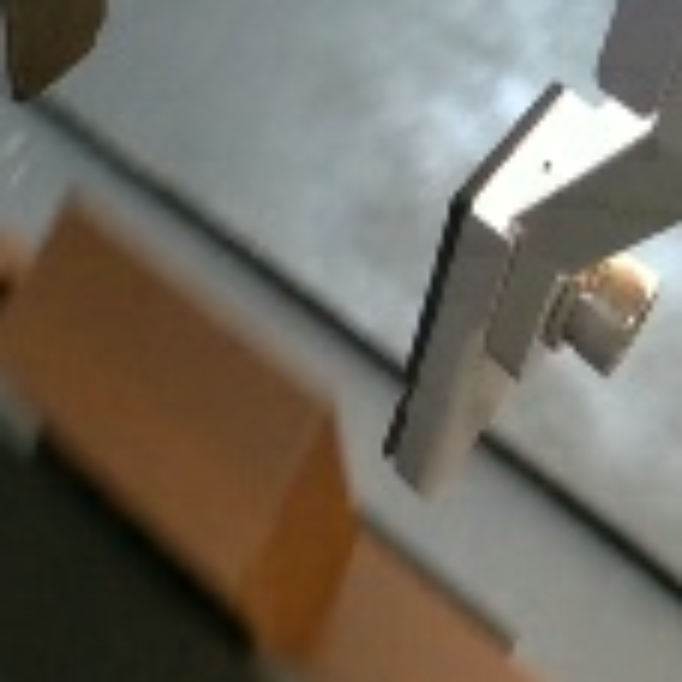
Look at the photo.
Estimate how far from the lens the surface at (565,397) is.
Answer: ~15.8 inches
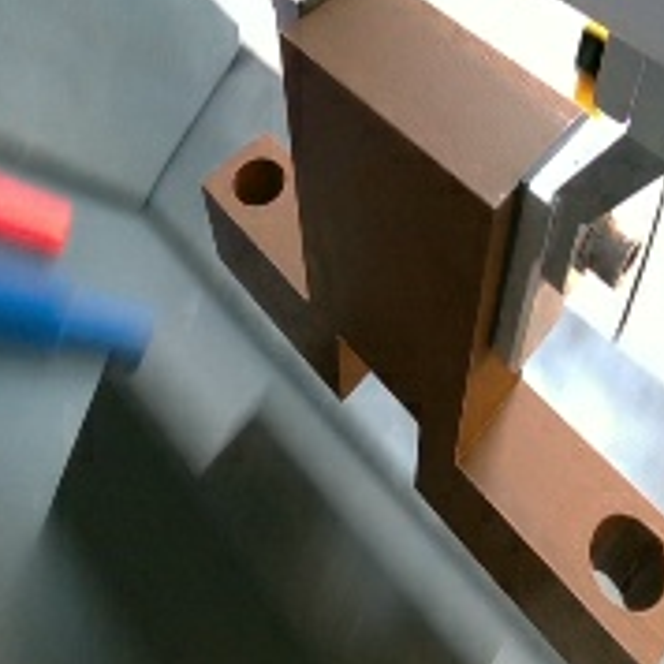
Estimate how far from the lens the surface at (274,647) is.
Answer: ~5.5 inches
